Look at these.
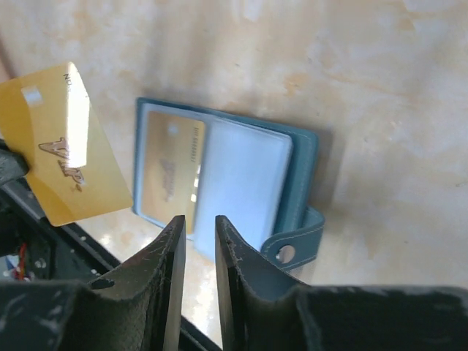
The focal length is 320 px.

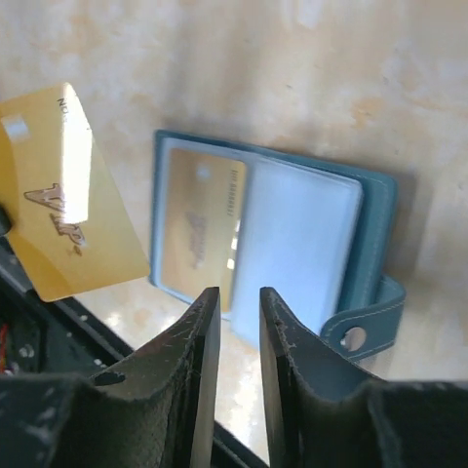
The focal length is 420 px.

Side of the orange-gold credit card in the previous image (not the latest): left.
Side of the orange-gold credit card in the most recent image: left.
